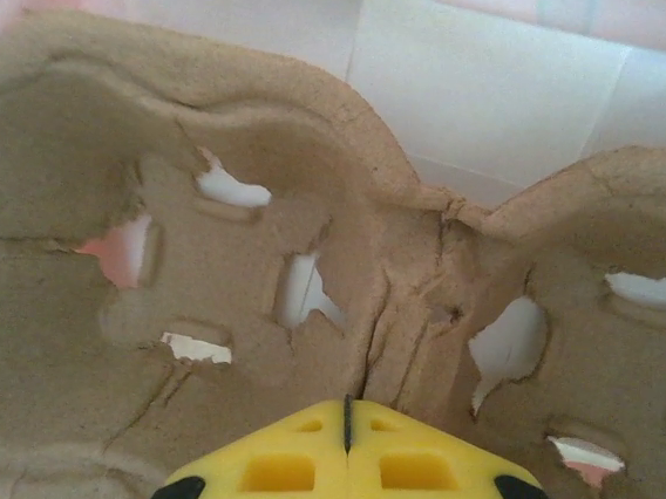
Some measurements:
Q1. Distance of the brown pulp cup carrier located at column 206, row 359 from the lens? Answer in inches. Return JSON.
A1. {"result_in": 5.7}

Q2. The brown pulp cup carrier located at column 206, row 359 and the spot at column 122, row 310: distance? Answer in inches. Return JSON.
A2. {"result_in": 1.2}

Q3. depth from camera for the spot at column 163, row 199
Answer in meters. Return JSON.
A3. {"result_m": 0.132}

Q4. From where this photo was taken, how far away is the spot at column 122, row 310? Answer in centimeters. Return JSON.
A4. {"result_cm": 14.2}

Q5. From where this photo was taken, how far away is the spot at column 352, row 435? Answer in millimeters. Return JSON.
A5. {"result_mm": 74}

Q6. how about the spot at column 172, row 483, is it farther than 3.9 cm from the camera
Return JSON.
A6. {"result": true}

